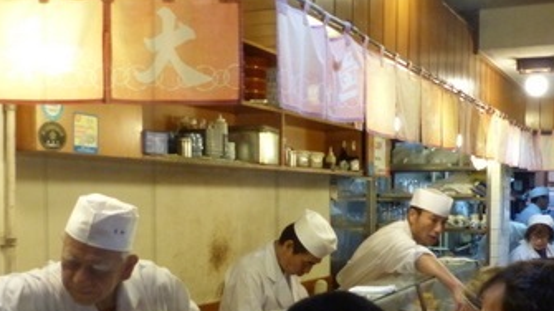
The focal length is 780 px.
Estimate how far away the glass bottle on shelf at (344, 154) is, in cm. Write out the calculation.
Edge pixels: (343, 141), (344, 170)
Actual span ≈ 16.8 cm
Span in pixels = √((344 - 343)² + (170 - 141)²) = 29 px
Distance from the camera = focal length × actual span / span in pixels = 780 × 16.8 / 29 = 451.9 cm
